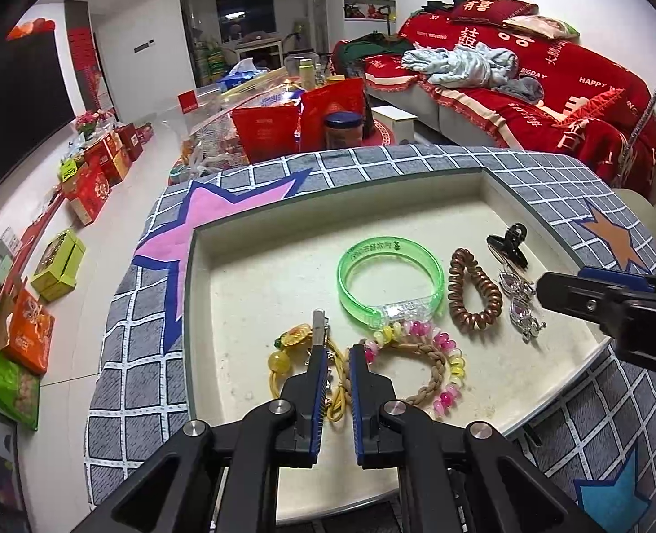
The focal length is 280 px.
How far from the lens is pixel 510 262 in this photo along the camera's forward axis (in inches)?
7.71

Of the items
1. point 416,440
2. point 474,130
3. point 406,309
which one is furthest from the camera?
point 474,130

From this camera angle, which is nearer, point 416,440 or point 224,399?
point 416,440

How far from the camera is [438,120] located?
133.1cm

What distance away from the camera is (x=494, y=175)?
23.7 centimetres

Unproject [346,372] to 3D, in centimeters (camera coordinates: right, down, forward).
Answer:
(1.0, 6.0, 15.0)

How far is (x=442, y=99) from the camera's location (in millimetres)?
1173

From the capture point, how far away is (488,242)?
21.5cm

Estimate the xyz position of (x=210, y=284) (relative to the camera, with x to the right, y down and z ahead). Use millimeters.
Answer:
(-96, 13, 212)

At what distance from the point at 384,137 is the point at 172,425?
3.024ft

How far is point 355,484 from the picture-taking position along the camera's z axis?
0.367 feet

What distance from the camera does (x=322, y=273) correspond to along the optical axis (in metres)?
0.209

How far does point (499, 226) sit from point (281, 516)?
11.49 inches

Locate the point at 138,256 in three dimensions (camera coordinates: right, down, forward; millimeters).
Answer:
(-197, -14, 240)

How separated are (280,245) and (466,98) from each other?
1.341 metres

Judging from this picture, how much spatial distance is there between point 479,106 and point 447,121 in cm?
27.3

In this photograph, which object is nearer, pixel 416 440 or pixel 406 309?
pixel 416 440

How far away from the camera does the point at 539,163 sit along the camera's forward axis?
13.24 inches

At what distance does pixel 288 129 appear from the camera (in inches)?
22.25

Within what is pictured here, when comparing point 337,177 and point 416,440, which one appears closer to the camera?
point 416,440

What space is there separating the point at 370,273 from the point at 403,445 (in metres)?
0.150

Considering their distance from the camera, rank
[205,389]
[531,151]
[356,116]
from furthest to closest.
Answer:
[356,116] > [531,151] > [205,389]

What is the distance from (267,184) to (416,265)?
0.198m
